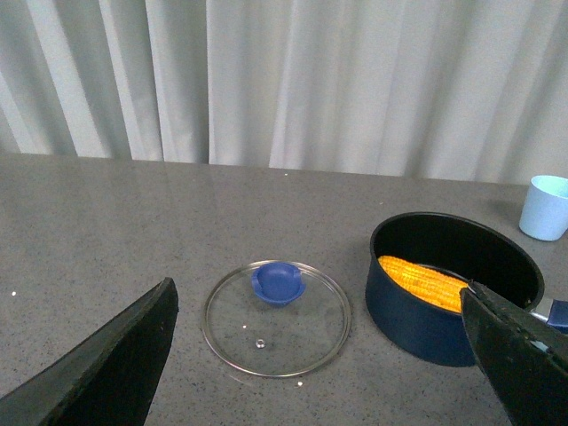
(1) Find the true width of the lid at (267,339).
[a] 0.12 metres
[b] 0.07 metres
[c] 0.02 metres
[d] 0.04 metres
Solution: a
(2) how long is the lid at (267,339) actually, not in the image
[a] 0.30 metres
[b] 0.17 metres
[c] 0.09 metres
Solution: b
